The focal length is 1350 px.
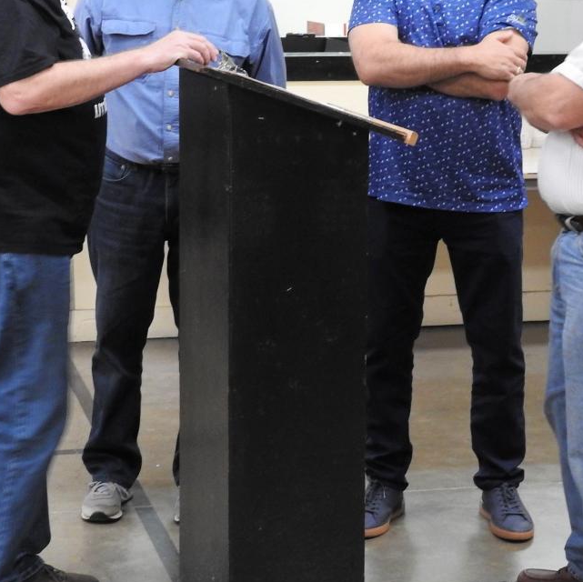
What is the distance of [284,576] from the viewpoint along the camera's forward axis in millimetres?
2851

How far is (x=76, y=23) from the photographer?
12.5ft

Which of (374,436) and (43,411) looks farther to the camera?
(374,436)

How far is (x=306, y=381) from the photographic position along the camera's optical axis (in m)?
2.82

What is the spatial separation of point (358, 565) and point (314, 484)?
0.69 feet

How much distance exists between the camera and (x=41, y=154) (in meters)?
2.91

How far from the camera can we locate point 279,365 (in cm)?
280

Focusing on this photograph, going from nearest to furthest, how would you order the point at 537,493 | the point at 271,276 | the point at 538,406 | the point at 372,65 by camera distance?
the point at 271,276
the point at 372,65
the point at 537,493
the point at 538,406

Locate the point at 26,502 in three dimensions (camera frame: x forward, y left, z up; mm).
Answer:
(3044, 590, -471)

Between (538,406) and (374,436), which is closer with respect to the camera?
(374,436)

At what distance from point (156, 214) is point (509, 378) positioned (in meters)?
1.10

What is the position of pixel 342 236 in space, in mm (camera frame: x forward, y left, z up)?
(2801, -106, 112)

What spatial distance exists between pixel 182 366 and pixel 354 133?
2.50 feet

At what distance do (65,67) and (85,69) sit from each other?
1.7 inches

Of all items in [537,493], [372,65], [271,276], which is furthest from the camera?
[537,493]

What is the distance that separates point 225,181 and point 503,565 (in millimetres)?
1459

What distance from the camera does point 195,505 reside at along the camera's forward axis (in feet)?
10.2

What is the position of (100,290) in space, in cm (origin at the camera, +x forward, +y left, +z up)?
(396, 56, 0)

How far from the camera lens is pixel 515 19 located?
139 inches

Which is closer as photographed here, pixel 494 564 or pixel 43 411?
pixel 43 411

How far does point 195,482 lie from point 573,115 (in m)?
1.18

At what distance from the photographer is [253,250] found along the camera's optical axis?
9.01 feet

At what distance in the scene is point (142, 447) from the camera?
15.2 feet
